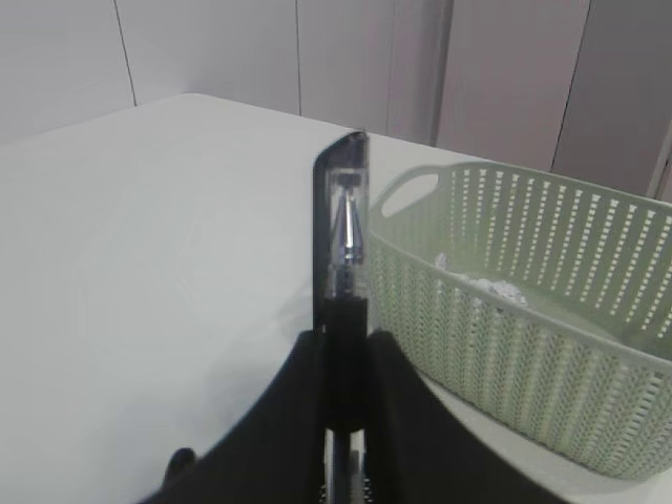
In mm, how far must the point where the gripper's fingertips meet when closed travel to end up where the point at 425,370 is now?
212

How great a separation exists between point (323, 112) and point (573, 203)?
3.022ft

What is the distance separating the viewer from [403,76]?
147.8 cm

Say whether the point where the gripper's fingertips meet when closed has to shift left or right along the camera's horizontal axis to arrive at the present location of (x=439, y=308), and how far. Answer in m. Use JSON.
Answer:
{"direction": "right", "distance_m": 0.053}

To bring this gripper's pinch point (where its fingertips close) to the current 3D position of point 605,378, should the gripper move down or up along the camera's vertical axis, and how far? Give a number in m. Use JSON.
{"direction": "down", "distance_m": 0.030}

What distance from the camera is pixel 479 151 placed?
1.75 meters

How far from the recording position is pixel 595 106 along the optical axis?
60.81 inches

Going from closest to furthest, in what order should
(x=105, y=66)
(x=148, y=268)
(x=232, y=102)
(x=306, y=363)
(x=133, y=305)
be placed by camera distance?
(x=306, y=363) < (x=133, y=305) < (x=148, y=268) < (x=105, y=66) < (x=232, y=102)

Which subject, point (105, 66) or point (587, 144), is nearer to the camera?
point (105, 66)

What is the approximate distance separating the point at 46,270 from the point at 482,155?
1.54 m

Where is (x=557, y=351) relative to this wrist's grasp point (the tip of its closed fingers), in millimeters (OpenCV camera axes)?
(97, 20, 114)

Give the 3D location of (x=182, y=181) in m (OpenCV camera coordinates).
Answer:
(-0.174, -0.061, 0.582)

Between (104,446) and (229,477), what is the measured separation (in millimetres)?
258

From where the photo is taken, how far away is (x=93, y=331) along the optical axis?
0.36 meters

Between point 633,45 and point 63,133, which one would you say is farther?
point 633,45

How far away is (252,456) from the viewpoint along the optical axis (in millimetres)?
72

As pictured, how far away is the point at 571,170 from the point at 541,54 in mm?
384

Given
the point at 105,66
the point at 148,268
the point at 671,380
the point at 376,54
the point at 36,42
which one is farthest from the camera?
the point at 376,54

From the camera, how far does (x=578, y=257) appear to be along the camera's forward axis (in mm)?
370

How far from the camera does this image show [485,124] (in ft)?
5.54

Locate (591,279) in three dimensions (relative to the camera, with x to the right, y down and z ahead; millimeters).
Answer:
(179, 31, 367)

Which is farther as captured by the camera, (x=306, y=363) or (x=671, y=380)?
(x=671, y=380)

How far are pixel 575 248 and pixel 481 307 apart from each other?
0.15 metres

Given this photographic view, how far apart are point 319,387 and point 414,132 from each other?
1.61 metres

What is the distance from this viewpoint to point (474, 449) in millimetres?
73

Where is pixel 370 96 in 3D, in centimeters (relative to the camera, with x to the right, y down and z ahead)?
(8.8, -36.7, 136.4)

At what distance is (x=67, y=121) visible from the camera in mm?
740
